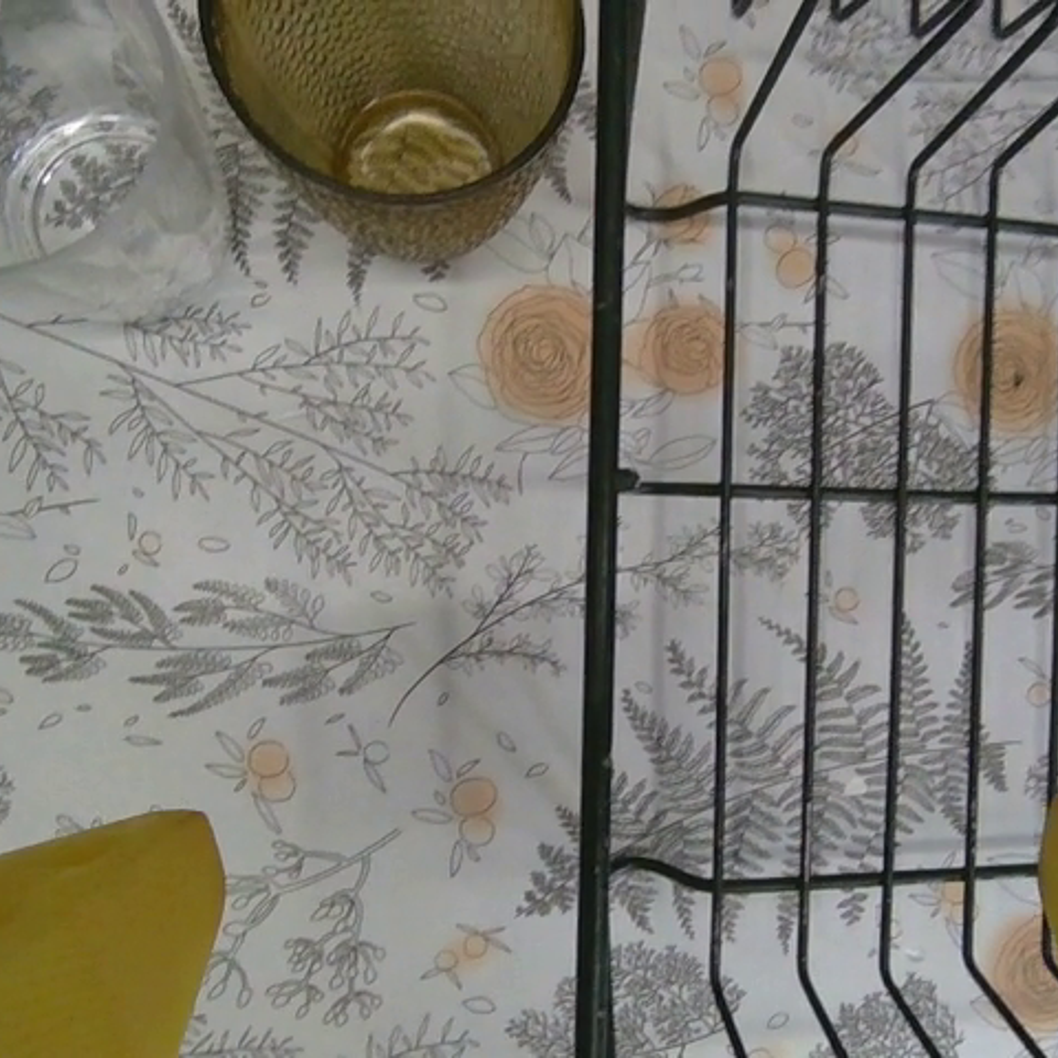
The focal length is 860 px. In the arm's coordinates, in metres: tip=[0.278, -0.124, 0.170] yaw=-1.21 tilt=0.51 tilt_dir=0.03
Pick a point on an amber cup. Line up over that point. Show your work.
Amber cup: pixel (393, 100)
Going straight down, the gripper lands at: (523, 667)
Offset right in the image ≈ -0.036 m
Offset up in the image ≈ 0.160 m
Image right, in the arm's axes = (cos(yaw), sin(yaw)) = (cos(-1.21), sin(-1.21)) = (0.353, -0.936)
Image up, in the arm's axes = (-sin(yaw), cos(yaw)) = (0.936, 0.353)
Move = offset right · image right + offset up · image up = -0.036 · (0.353, -0.936) + 0.160 · (0.936, 0.353) = (0.137, 0.090) m
Target = tip + move = (0.278, -0.124) + (0.137, 0.090) = (0.415, -0.034) m
Distance to move = √(0.137² + 0.090²) = 0.164 m
Lined up before the move (within 0.02 m)? 0.164 ≥ 0.02, so no
